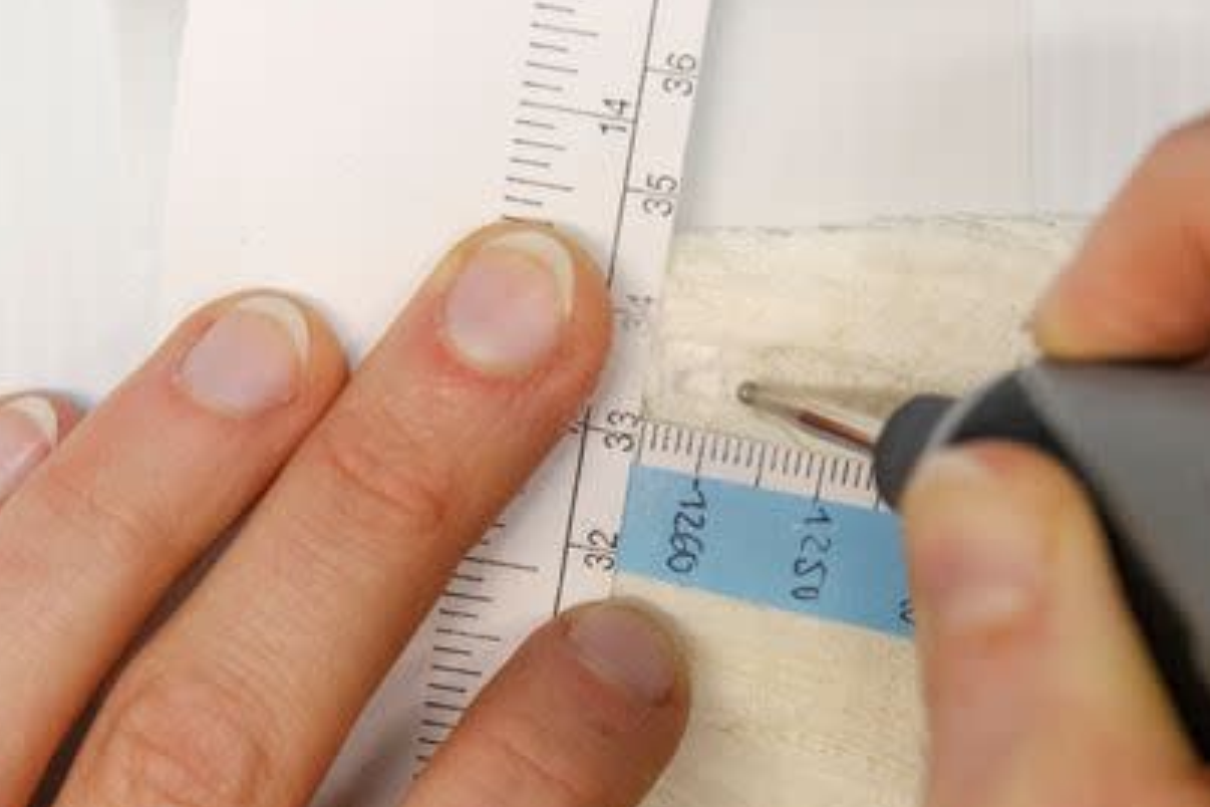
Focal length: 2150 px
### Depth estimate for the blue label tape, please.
178 mm

